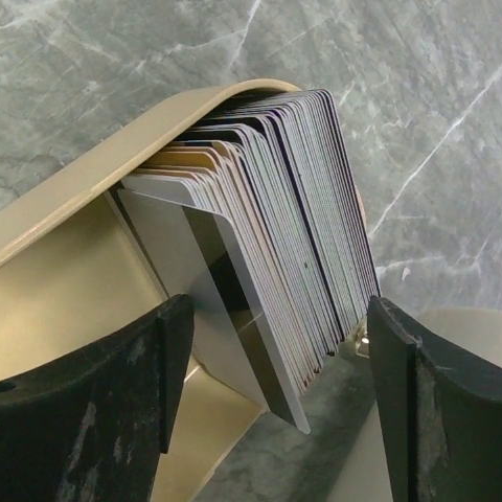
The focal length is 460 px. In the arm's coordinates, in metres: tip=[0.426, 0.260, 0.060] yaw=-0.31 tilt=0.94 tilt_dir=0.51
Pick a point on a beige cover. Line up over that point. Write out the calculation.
Beige cover: at (40, 282)
Going straight down, the gripper lands at: (279, 305)
Gap right in the picture ≈ -0.057 m
Gap up in the picture ≈ 0.009 m
Picture right, in the arm's axes = (cos(yaw), sin(yaw)) = (cos(-0.31), sin(-0.31)) = (0.952, -0.305)
Picture up, in the arm's axes = (-sin(yaw), cos(yaw)) = (0.305, 0.952)
Move = gap right · picture right + gap up · picture up = -0.057 · (0.952, -0.305) + 0.009 · (0.305, 0.952) = (-0.052, 0.026) m
Target = tip + move = (0.426, 0.260) + (-0.052, 0.026) = (0.374, 0.286) m
Distance to move = √((-0.052)² + 0.026²) = 0.058 m
Lined up before the move (within 0.02 m)? 0.058 ≥ 0.02, so no
